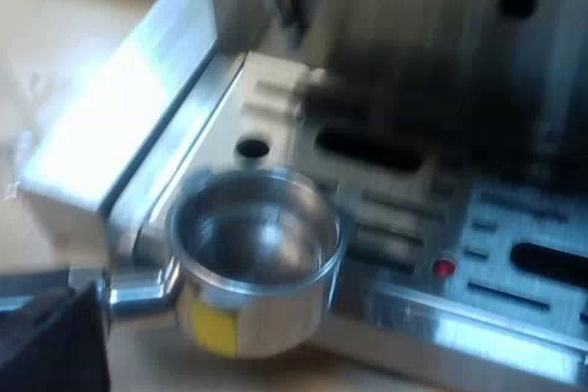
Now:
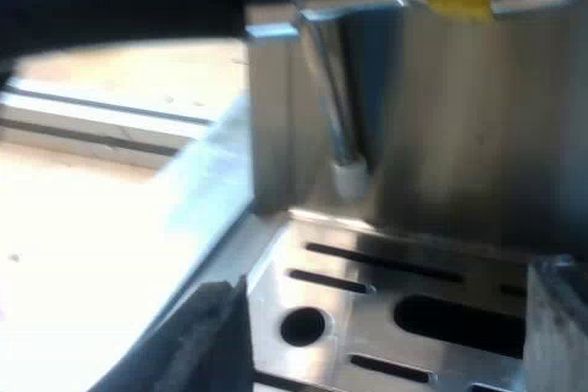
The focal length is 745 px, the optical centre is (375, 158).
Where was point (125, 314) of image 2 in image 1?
[126, 133]
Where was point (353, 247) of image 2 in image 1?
[293, 86]
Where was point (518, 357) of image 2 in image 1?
[402, 171]
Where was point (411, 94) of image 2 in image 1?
out of view
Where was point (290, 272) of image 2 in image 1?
[246, 106]
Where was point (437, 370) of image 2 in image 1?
[344, 180]
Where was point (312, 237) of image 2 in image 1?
[262, 77]
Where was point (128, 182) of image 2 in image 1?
[118, 10]
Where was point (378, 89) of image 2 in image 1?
out of view
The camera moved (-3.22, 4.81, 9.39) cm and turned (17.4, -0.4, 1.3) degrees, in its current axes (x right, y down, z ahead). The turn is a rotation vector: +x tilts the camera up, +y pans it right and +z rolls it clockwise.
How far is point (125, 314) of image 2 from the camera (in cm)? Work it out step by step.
In image 1: (126, 133)
Lens distortion: small
Corrected for the turn = (126, 133) rotated by (-17.4, 0.4, -1.3) degrees = (125, 370)
Shift in y = 370 - 314 = 56 px
Pixels from centre = 370 - 158 = 212 px
Depth = (focal length * move down - pixels from centre * move ahead) / shift = (745 * 4.81 - 212 * 9.39) / 56 = (3583.45 - 1990.68) / 56 = 1592.77 / 56 = 28.4 cm
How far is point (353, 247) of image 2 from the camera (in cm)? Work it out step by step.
In image 1: (293, 86)
Lens distortion: small
Corrected for the turn = (293, 86) rotated by (-17.4, 0.4, -1.3) degrees = (298, 317)
Shift in y = 317 - 247 = 70 px
Pixels from centre = 317 - 158 = 159 px
Depth = (focal length * move down - pixels from centre * move ahead) / shift = (745 * 4.81 - 159 * 9.39) / 70 = (3583.45 - 1493.01) / 70 = 2090.44 / 70 = 29.9 cm
